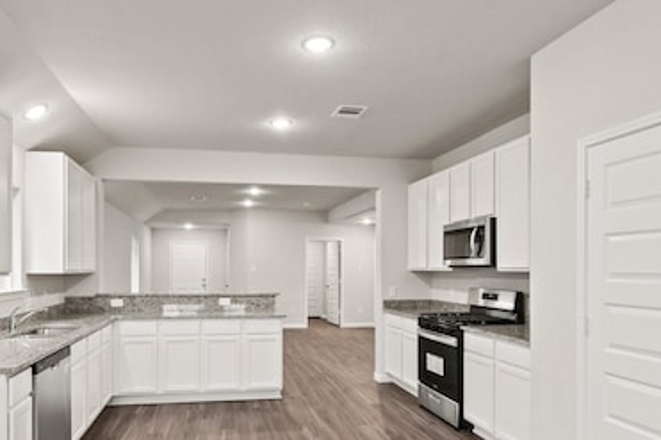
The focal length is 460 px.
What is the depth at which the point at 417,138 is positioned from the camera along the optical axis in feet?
16.0

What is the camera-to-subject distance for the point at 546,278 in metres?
2.86

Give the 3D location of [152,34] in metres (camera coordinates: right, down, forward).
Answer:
(-1.05, -1.06, 2.67)

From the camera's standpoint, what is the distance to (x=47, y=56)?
2.82 metres

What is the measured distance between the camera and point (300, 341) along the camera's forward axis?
8.34 meters

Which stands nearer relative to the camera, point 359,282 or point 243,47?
point 243,47

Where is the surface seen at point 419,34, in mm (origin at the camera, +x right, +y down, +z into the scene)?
(487, -1044, 2815)

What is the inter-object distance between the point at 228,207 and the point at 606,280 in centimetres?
813

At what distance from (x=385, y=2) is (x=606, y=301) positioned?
1891 millimetres

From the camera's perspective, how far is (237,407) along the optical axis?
4306 mm

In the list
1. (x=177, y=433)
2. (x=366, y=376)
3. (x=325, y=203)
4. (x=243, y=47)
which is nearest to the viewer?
(x=243, y=47)

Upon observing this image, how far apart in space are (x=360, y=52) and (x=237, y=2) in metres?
0.89

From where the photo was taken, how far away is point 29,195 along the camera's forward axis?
3.76m

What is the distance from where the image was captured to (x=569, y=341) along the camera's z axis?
2653 mm

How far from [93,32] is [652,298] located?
10.5 feet

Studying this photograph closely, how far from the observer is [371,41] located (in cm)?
287

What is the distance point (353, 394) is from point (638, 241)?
334cm

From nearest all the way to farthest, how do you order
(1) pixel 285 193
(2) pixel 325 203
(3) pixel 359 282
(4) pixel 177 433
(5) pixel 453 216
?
(4) pixel 177 433
(5) pixel 453 216
(1) pixel 285 193
(2) pixel 325 203
(3) pixel 359 282

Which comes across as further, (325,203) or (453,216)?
(325,203)

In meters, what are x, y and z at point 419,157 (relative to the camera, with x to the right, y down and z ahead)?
(1.02, -0.71, 5.72)

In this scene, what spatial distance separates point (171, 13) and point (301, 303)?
26.9ft

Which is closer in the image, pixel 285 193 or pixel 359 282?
pixel 285 193

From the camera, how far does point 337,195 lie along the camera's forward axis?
7746 mm
